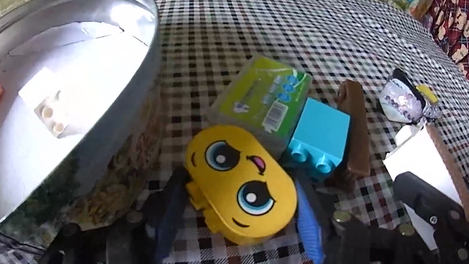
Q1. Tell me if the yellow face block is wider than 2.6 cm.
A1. Yes.

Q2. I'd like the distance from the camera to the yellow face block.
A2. 10.2 cm.

